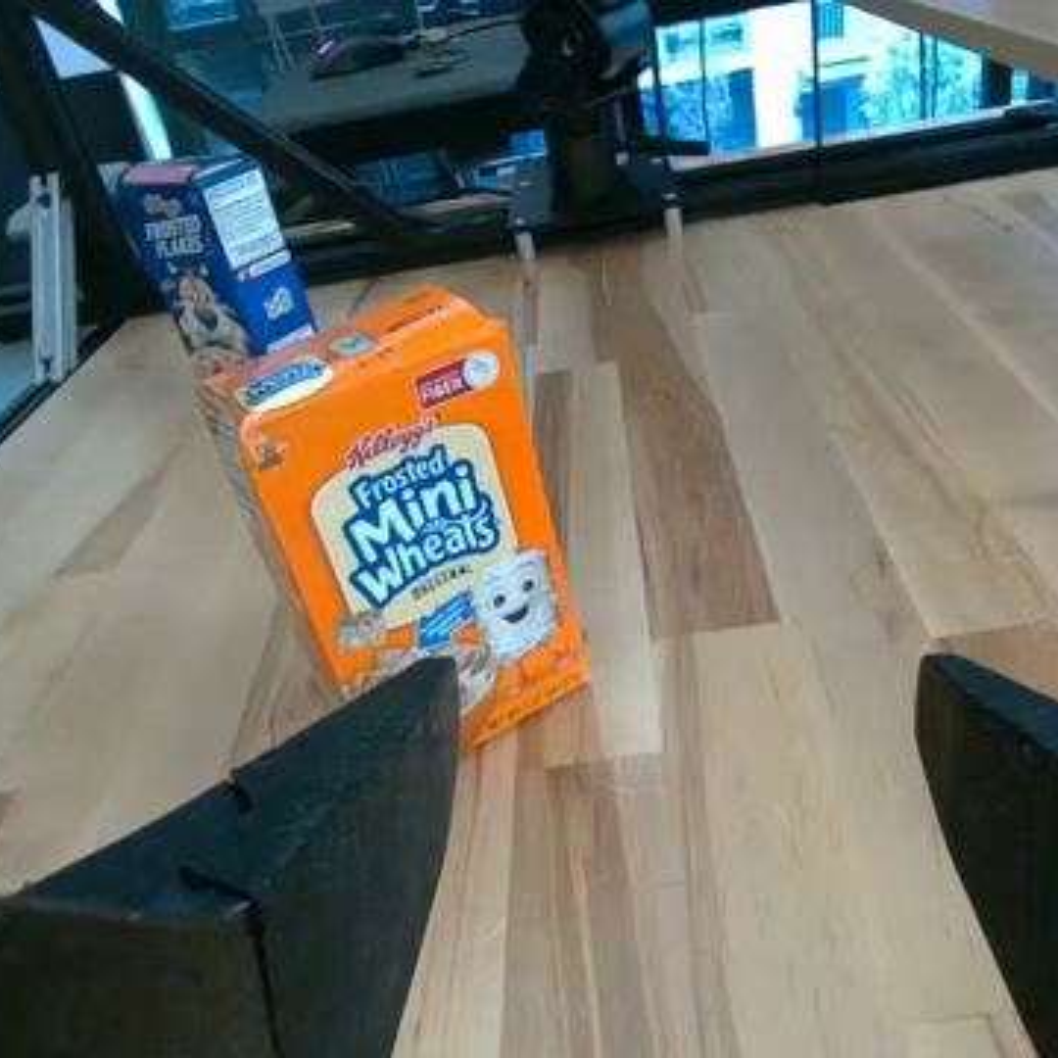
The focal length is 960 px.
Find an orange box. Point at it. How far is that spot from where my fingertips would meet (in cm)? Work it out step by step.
Where the fingertips would meet: pixel (705, 694), depth ≈ 10.9 cm
Orange box: pixel (371, 436), depth ≈ 23.7 cm
Forward = object depth − fingertip depth = 23.7 − 10.9 = 12.8 cm
Right of the fingertips ≈ -7.0 cm
Down from the fingertips ≈ -4.2 cm
Total distance = √(forward² + right² + down²) = √(12.8² + (-7.0)² + (-4.2)²) = 15.2 cm
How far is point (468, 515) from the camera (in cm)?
26.0
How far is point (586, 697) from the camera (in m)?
0.31
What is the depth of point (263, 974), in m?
0.06
